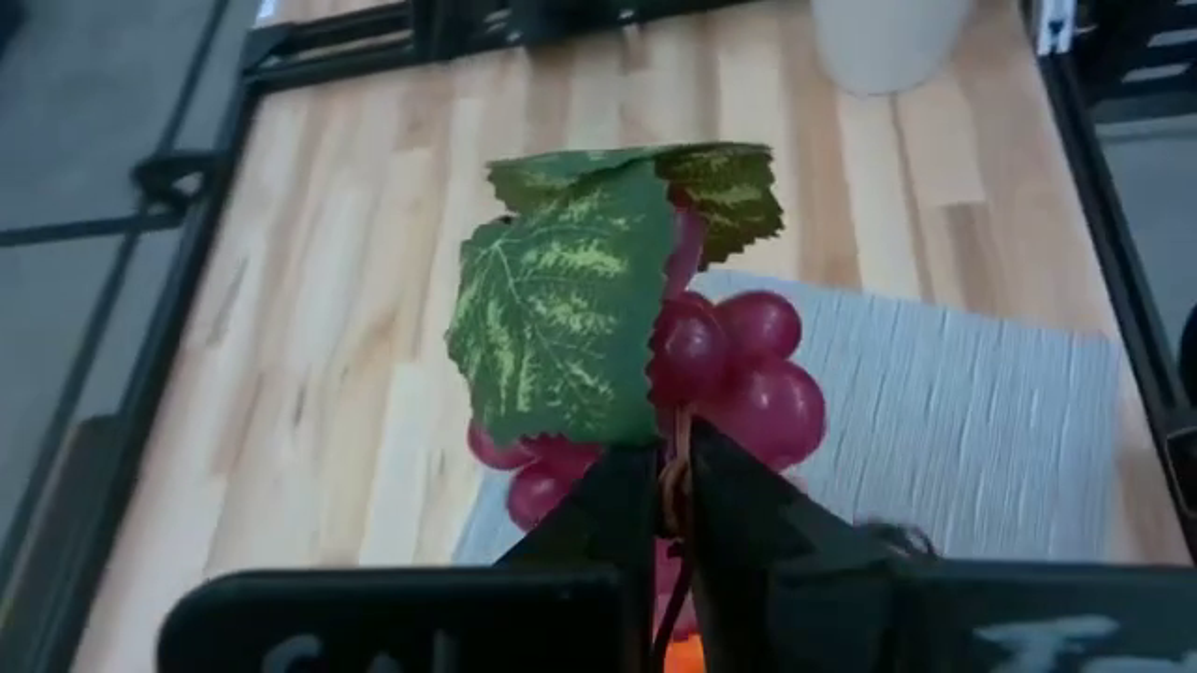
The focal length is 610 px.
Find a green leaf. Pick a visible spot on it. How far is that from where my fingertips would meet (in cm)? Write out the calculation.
Where the fingertips would meet: pixel (660, 449), depth ≈ 11.0 cm
Green leaf: pixel (563, 270), depth ≈ 10.3 cm
Forward = object depth − fingertip depth = 10.3 − 11.0 = -0.7 cm
Right of the fingertips ≈ -1.7 cm
Down from the fingertips ≈ -3.1 cm
Straight-line distance = √(forward² + right² + down²) = √((-0.7)² + (-1.7)² + (-3.1)²) = 3.6 cm
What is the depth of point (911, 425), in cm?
37.2
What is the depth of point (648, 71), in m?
0.537
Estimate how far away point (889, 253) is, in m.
0.419
